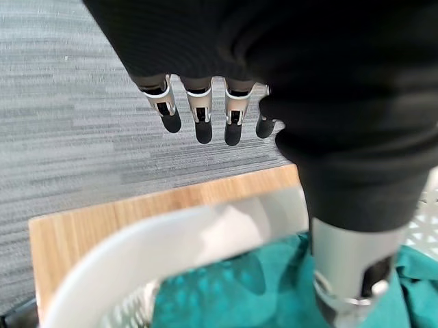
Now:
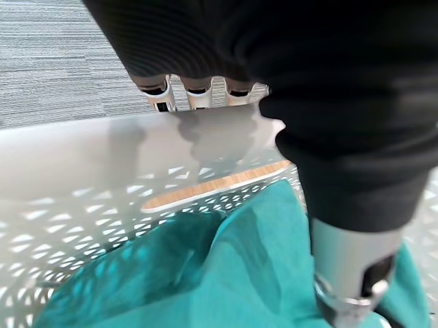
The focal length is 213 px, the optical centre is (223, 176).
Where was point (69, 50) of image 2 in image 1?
hidden
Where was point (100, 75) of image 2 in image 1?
hidden
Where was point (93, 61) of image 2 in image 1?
hidden
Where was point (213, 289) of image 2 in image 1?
out of view
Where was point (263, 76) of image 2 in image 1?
on the gripper
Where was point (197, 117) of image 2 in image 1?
moved
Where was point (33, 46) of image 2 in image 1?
hidden
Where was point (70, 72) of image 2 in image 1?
hidden
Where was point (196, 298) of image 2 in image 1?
out of view
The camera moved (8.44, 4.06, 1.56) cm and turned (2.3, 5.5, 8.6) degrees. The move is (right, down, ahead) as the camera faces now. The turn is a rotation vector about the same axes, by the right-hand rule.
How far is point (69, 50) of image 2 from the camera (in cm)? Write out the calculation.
Match in image 1: hidden, so can't triangulate
Depth by eye ≈ 69.9 cm
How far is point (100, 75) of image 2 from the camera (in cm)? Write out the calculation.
Match in image 1: hidden, so can't triangulate
Depth by eye ≈ 69.7 cm
